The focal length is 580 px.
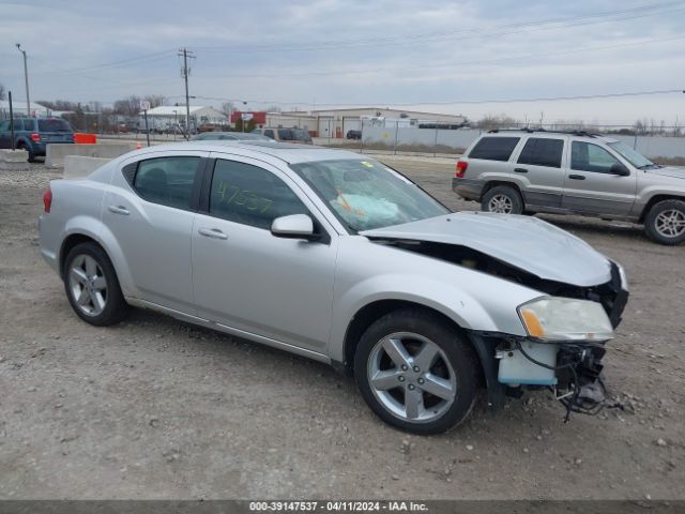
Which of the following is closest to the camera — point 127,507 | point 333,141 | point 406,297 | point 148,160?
point 127,507

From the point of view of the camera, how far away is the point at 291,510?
277cm

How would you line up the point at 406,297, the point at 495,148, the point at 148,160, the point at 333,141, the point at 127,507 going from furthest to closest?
the point at 333,141 > the point at 495,148 > the point at 148,160 > the point at 406,297 > the point at 127,507

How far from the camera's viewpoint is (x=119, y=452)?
320 cm

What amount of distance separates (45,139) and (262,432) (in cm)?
2139

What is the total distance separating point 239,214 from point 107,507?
201cm

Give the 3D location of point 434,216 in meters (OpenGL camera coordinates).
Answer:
(0.68, 0.30, -4.30)

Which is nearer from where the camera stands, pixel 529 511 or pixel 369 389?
pixel 529 511

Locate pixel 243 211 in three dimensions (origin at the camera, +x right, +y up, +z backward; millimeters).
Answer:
(-693, 318, -4055)

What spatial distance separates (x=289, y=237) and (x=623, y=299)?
6.90 ft

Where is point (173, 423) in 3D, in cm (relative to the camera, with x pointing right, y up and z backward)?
(-102, -101, -351)

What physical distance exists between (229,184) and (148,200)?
2.68 feet

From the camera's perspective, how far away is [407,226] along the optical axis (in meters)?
3.82

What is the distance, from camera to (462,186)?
1160 centimetres

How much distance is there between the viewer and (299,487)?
2.93 metres

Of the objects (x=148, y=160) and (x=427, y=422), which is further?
(x=148, y=160)

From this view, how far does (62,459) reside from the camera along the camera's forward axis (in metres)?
3.13

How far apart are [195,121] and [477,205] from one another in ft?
211

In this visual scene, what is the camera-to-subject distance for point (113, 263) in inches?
185

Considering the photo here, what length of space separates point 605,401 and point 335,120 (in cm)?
7322

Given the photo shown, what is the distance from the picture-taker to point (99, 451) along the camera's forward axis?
3.21m

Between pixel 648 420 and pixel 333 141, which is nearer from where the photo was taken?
pixel 648 420

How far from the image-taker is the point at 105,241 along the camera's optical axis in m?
4.70
